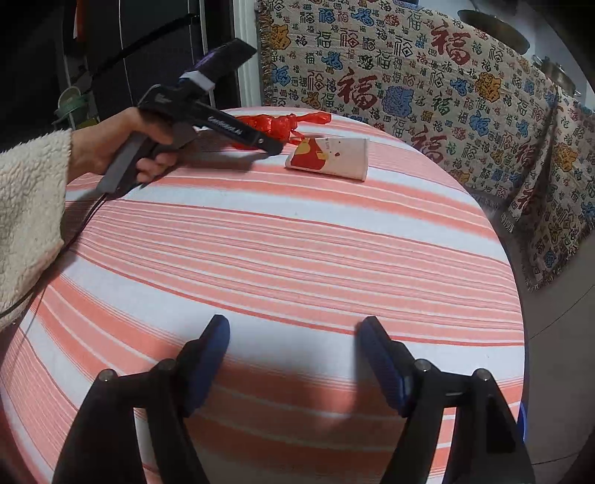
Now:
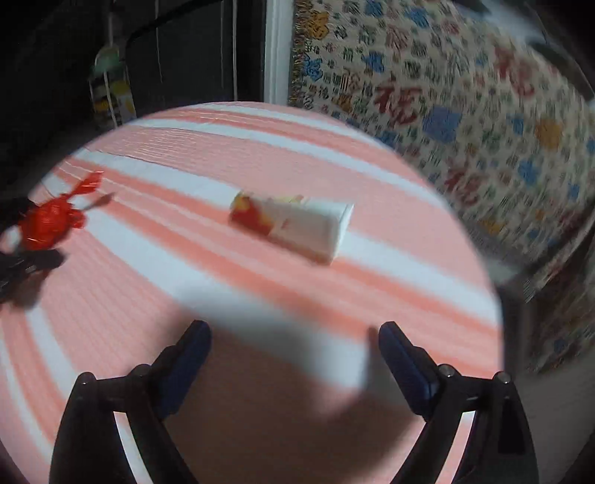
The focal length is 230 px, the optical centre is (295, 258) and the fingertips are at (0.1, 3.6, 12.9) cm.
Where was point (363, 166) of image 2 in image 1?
[353, 134]
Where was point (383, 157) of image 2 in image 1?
[365, 127]
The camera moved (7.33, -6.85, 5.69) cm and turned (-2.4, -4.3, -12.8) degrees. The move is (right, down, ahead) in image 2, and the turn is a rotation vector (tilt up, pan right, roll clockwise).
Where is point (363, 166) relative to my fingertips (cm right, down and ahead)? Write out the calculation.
Same point in image 1: (353, 134)
Lens distortion: too large to triangulate
Depth by eye ≈ 21.4 cm
Right of the camera ≈ 7.0 cm
Down from the camera ≈ -9.4 cm
From the fingertips = (right, down, depth) − fingertips = (7.0, -9.4, 21.4) − (0.1, 3.6, 12.9) = (6.9, -13.0, 8.5) cm
Between the fingers? no
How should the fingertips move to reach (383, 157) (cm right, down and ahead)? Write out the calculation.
Same point in image 1: (365, 127)
Lens distortion: too large to triangulate
Depth by eye ≈ 23.3 cm
Right of the camera ≈ 10.2 cm
Down from the camera ≈ -11.6 cm
From the fingertips = (right, down, depth) − fingertips = (10.2, -11.6, 23.3) − (0.1, 3.6, 12.9) = (10.1, -15.2, 10.4) cm
Between the fingers? no
